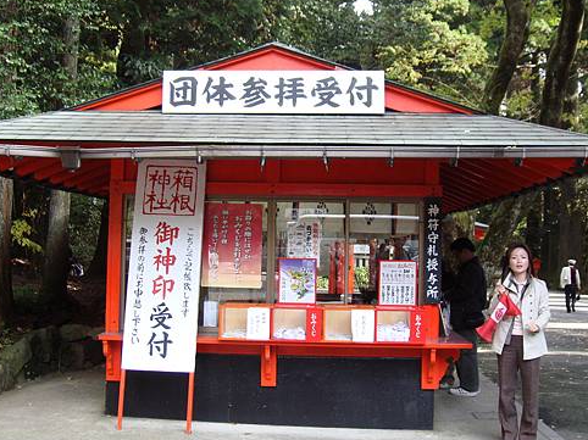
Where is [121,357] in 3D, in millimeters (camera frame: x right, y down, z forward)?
(-1954, 1561, 7117)

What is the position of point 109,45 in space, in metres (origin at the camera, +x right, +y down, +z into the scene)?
(-4.72, -4.45, 16.01)

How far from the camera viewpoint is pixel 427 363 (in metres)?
7.02

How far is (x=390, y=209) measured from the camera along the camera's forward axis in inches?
289

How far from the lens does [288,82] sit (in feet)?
25.0

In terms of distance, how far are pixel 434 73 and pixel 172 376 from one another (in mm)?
17651

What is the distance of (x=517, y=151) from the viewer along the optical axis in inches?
241

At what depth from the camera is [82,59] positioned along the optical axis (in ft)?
50.2

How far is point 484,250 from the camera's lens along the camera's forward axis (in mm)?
12479

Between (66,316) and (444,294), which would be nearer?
(444,294)

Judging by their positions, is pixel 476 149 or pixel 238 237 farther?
pixel 238 237

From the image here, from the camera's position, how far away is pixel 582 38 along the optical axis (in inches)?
838

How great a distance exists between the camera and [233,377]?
719 cm

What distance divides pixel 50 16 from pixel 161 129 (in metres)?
6.31

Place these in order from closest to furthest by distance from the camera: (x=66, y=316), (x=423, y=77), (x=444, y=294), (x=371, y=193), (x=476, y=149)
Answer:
1. (x=476, y=149)
2. (x=371, y=193)
3. (x=444, y=294)
4. (x=66, y=316)
5. (x=423, y=77)

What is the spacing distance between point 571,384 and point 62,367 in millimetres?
8218

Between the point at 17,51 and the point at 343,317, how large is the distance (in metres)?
7.69

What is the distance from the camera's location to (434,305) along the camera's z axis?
7.16 metres

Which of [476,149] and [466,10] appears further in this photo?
[466,10]

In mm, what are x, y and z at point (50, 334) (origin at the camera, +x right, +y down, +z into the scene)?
(-3901, 1838, 10072)

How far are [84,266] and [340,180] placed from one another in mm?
17033

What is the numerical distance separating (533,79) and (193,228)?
20.1 meters

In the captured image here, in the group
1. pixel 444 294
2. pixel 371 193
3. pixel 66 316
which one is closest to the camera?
pixel 371 193
